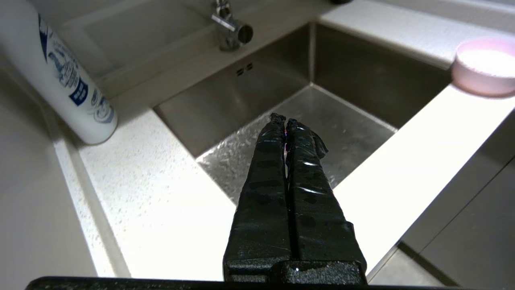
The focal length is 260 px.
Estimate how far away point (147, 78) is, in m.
0.593
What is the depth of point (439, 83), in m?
0.541
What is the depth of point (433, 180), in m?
0.343
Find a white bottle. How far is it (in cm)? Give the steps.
Pixel: (64, 72)
Opposite edges: (33, 87), (72, 54)
Span in pixels = √((72 - 33)² + (87 - 54)²) = 51 px
Actual span ≈ 7.6 cm
Distance from the camera = focal length × actual span / span in pixels = 260 × 7.6 / 51 = 38.7 cm
